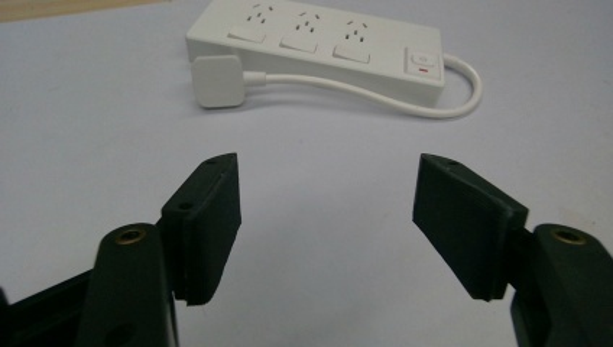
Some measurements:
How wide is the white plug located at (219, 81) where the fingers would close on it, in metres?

approx. 0.037 metres

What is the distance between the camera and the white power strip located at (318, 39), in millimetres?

approx. 266 millimetres

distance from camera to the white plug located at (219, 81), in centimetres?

approx. 22.9 centimetres

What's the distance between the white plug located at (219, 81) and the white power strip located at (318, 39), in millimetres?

approx. 95 millimetres

